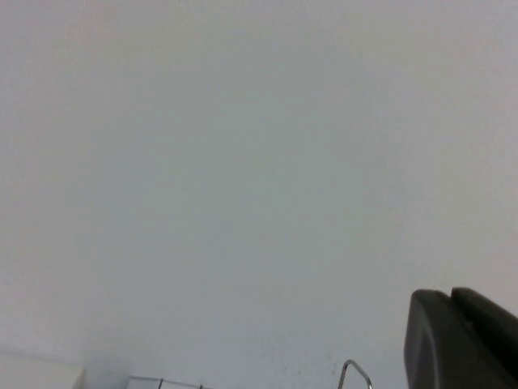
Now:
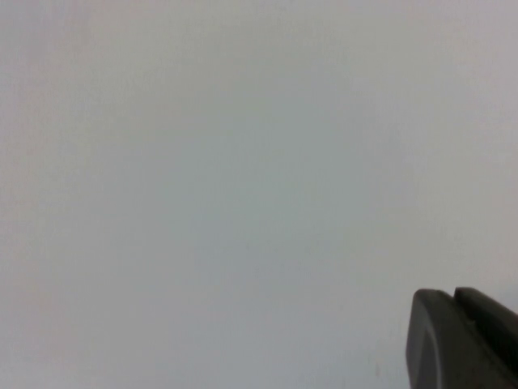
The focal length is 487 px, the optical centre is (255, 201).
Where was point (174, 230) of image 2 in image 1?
[186, 198]
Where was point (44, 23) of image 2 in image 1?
out of view
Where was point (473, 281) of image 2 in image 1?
hidden
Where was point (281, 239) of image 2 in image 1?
[280, 236]
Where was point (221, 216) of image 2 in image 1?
[233, 198]
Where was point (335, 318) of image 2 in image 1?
[306, 329]
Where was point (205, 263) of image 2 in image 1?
[204, 239]
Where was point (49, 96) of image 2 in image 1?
[118, 43]
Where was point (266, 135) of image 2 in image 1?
[296, 136]
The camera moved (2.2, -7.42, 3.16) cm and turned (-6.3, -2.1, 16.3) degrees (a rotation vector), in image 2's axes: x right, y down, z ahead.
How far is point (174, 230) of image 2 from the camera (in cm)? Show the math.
Same point in image 1: (186, 198)
Lens distortion: small
With the camera's turn undone = (186, 198) rotated by (6.3, 2.1, -16.3) degrees = (198, 162)
Disparity in y = 162 - 230 = -68 px
Pixels from centre = 162 - 201 = -39 px
Depth = (focal length × move down - pixels from centre × move ahead) / disparity = (487 × (-7.42) - (-39) × 3.16) / (-68) = (-3613.54 - (-123.24)) / (-68) = -3490.3 / (-68) = 51.3 cm
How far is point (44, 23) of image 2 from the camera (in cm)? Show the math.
Same point in image 1: out of view, so can't triangulate
Estimated depth ≈ 44.1 cm
